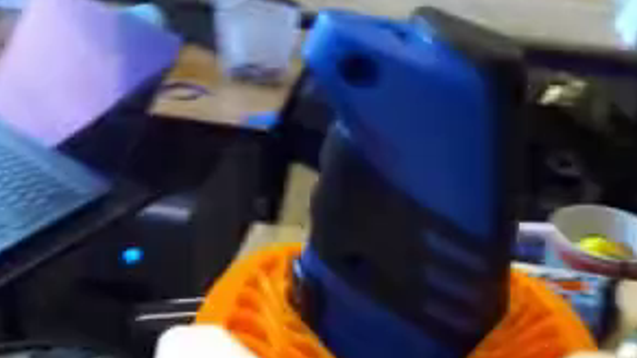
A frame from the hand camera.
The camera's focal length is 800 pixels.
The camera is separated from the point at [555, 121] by 2.565 m.
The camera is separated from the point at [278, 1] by 1.550 m.
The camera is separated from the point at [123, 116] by 1.028 m.
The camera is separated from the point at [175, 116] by 1.456 m.
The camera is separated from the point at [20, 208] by 0.949 m.
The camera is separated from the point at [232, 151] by 1.480 m.
